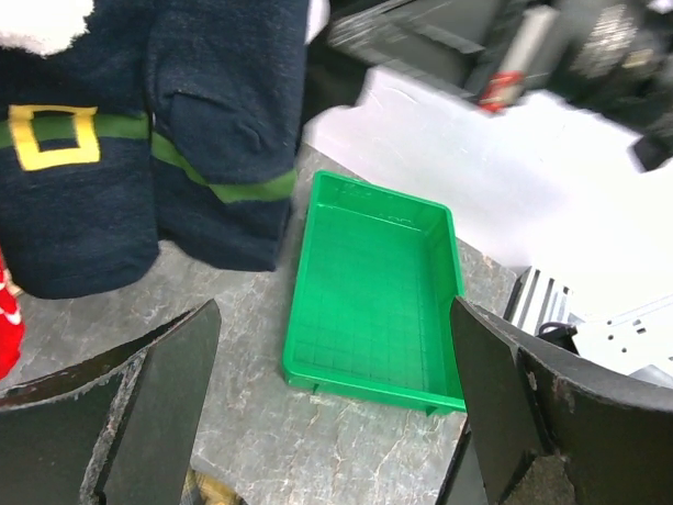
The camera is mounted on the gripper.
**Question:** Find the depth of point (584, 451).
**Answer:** About 6.8 cm.

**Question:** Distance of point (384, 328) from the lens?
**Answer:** Roughly 61.7 cm.

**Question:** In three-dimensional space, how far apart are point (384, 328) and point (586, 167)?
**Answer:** My estimate is 40.9 cm.

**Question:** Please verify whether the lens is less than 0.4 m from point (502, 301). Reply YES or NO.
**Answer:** NO

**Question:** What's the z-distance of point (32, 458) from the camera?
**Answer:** Close to 5.8 cm.

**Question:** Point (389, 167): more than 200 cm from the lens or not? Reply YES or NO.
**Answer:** NO

